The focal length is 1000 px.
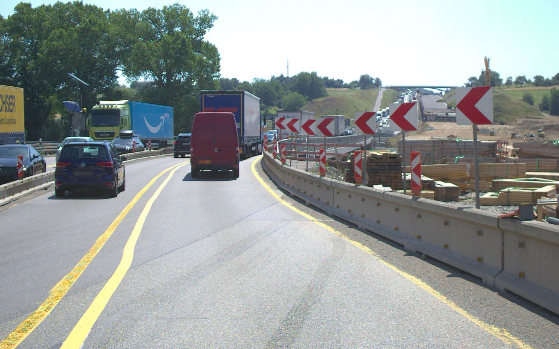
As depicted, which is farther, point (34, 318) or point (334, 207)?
point (334, 207)

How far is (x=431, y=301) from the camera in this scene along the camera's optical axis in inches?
400

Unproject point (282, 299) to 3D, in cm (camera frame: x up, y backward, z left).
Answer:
(-132, -1032, -5)

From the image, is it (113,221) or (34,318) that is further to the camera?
(113,221)

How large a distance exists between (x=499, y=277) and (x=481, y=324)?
2323mm

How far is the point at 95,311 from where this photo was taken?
31.2 ft

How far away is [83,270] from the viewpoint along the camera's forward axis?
42.0 ft

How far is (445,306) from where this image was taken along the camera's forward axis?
9887mm

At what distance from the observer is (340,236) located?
57.6 ft

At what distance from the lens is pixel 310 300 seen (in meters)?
10.2

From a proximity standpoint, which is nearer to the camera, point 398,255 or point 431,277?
point 431,277

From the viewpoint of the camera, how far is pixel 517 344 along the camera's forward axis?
7.93 metres

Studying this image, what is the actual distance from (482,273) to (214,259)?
13.1 ft

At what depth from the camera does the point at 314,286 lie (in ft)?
36.8

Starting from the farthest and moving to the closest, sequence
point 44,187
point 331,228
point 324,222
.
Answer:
1. point 44,187
2. point 324,222
3. point 331,228

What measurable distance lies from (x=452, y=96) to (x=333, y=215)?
30.9 ft

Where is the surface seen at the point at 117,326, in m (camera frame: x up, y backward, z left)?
(-1.35, -8.69, 1.39)

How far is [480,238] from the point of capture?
477 inches

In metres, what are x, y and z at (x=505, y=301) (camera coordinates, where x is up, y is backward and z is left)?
(-1.32, -10.11, -2.31)

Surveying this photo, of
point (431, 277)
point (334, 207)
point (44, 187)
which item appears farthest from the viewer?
point (44, 187)

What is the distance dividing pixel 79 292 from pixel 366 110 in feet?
41.0

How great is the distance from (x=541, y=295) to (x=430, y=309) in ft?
3.52

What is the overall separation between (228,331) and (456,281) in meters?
4.06
